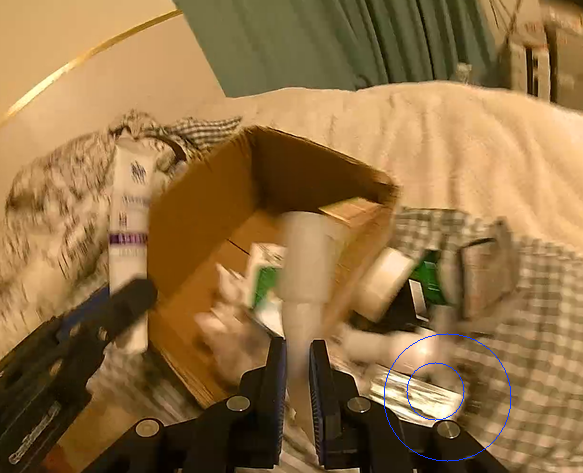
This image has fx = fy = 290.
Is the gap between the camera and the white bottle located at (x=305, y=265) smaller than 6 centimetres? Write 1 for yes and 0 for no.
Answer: 0
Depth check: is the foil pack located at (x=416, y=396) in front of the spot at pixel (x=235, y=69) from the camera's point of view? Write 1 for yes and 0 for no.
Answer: 1
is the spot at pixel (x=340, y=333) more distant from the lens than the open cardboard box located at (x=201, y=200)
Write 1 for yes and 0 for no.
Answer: 0
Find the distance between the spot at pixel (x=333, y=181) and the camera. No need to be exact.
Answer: Around 35 centimetres
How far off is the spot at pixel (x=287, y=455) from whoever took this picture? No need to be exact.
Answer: Around 24 centimetres
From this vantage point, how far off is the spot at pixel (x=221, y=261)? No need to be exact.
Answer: Around 43 centimetres
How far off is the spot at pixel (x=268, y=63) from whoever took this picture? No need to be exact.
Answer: Around 130 centimetres
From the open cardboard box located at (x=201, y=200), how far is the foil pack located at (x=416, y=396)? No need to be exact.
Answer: Around 34 centimetres
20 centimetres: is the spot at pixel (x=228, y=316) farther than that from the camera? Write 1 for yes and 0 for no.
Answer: 1
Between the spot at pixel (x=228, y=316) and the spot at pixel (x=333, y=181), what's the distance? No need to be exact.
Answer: Around 20 centimetres
